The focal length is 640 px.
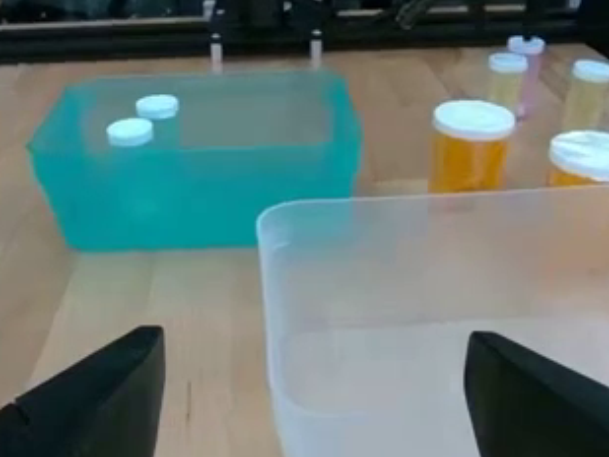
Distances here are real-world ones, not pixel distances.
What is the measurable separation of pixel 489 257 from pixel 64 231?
9.52 inches

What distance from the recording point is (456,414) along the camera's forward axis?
201 millimetres

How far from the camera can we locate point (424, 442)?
0.681ft

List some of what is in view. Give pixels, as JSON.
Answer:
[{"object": "clear bin", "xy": [570, 343]}]

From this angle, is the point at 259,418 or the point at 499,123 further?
the point at 499,123

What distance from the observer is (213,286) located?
0.359 m

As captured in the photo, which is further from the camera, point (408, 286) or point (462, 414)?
point (408, 286)

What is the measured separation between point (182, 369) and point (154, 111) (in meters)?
0.179

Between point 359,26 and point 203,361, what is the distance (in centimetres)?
54.2

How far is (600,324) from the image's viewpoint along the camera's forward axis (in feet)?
1.096

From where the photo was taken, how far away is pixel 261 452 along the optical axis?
261mm

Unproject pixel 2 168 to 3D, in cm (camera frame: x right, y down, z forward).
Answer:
(-23.8, -4.7, 48.8)

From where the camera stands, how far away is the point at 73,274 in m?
0.367

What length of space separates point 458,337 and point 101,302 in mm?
191

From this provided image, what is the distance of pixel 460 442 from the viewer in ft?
0.688

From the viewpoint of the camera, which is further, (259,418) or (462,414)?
(259,418)

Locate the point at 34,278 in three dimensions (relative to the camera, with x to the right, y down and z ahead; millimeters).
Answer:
(-159, 30, 363)

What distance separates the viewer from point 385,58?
72.1 centimetres
